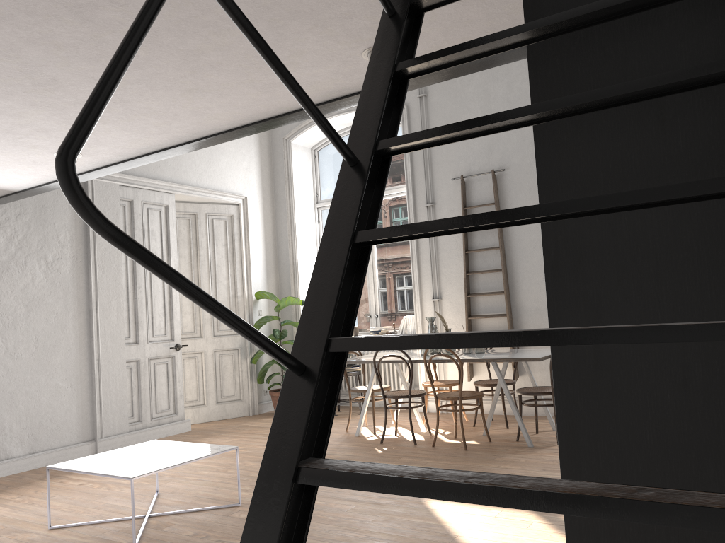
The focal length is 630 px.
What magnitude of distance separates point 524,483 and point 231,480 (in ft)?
14.4

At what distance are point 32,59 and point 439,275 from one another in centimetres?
543

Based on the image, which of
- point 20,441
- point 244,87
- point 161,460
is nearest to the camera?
point 244,87

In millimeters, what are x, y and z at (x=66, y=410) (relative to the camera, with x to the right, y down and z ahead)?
(-2890, 1304, 6123)

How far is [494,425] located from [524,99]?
362 centimetres

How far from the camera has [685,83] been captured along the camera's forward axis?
3.64 feet

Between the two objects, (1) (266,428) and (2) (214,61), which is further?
(1) (266,428)

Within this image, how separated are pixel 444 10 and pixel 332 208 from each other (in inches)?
63.3

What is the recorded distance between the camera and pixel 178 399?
24.0ft

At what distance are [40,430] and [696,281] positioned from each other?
600 cm

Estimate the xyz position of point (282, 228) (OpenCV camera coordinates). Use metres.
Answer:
(-1.13, -0.69, 8.93)

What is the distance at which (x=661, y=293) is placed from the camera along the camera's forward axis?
1541 millimetres

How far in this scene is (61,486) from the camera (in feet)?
16.6

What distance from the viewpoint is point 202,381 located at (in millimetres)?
7958

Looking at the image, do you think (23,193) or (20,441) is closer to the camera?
(23,193)

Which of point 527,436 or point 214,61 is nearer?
point 214,61

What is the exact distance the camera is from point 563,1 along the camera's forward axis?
5.51 feet

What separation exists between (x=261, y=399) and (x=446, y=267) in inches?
122

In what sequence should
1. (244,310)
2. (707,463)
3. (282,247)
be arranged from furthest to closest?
1. (282,247)
2. (244,310)
3. (707,463)

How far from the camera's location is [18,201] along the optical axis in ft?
19.4

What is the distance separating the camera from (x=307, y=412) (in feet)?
3.70

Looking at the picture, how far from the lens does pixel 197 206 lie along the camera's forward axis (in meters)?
8.10

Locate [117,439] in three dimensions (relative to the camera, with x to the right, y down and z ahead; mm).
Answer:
(-2547, 1695, 6539)
